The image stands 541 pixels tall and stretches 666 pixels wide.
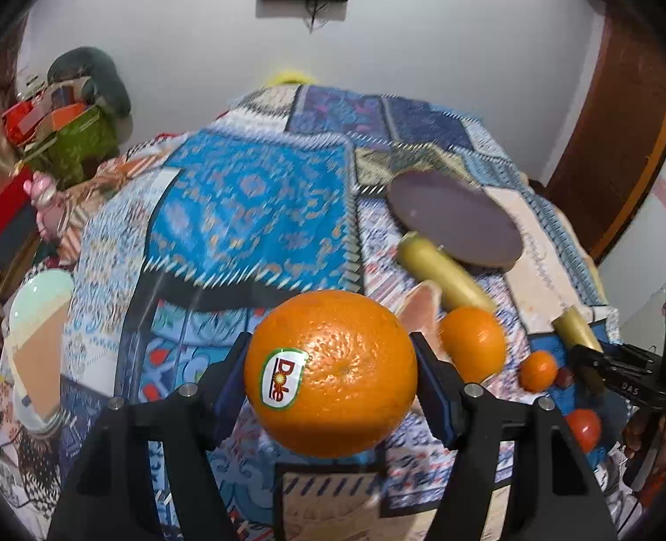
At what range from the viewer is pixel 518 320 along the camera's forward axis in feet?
0.74

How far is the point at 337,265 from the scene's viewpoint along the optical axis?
24.7 cm

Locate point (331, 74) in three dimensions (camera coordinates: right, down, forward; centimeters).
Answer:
(-0.6, -95.6, 105.8)

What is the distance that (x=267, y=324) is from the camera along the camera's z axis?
9.3 cm

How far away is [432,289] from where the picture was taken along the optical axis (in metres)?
0.21

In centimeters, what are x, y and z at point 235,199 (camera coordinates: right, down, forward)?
(-10.4, -7.5, 26.5)

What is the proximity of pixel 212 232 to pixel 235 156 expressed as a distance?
12.9 cm

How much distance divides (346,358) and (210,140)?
1.230 feet

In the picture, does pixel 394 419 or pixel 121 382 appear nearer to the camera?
pixel 394 419

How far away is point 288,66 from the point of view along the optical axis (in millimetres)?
992

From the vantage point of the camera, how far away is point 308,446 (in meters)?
0.07

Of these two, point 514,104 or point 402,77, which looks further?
point 514,104

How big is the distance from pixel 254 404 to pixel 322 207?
0.25 metres

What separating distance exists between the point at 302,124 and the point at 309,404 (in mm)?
459

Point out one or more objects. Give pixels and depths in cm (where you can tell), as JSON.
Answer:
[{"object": "large orange", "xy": [331, 369], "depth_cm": 7.8}, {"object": "patterned bedspread", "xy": [252, 203], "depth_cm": 27.3}, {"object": "peeled pomelo segment", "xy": [419, 304], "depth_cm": 20.0}, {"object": "wooden door", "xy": [628, 129]}]

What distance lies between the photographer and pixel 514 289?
0.829 ft

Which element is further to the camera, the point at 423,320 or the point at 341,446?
the point at 423,320

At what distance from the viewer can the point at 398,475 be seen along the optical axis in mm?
130
